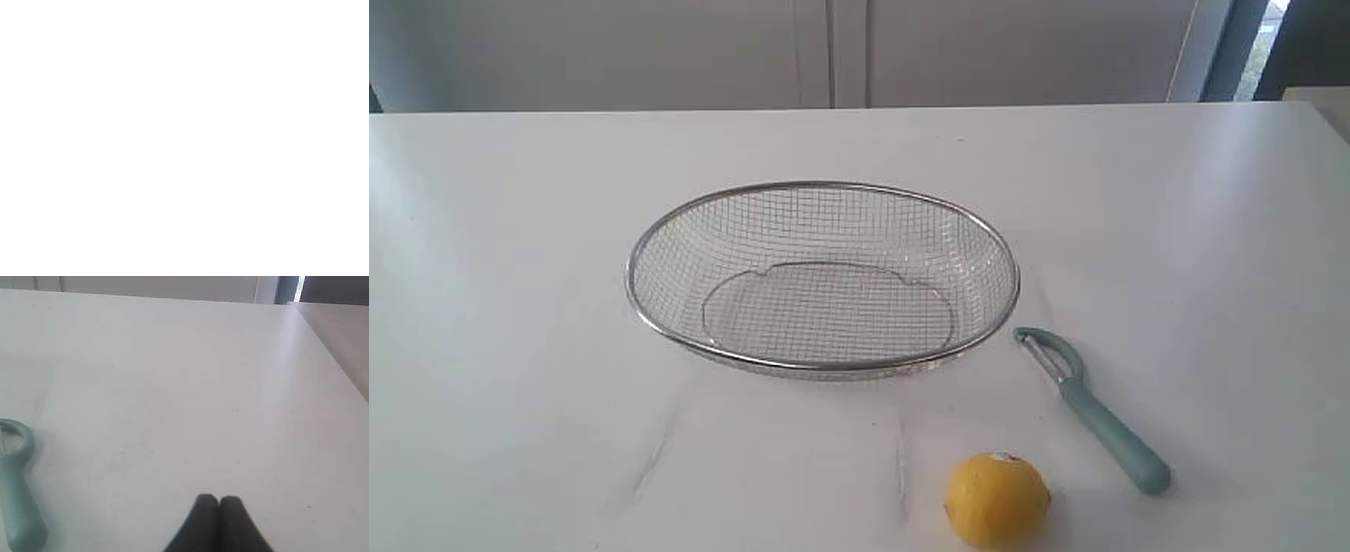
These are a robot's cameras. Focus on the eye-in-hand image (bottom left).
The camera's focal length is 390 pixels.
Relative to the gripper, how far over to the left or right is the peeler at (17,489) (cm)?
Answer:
Left: 15.7 centimeters
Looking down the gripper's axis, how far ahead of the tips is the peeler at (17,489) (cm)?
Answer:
16.9 centimeters
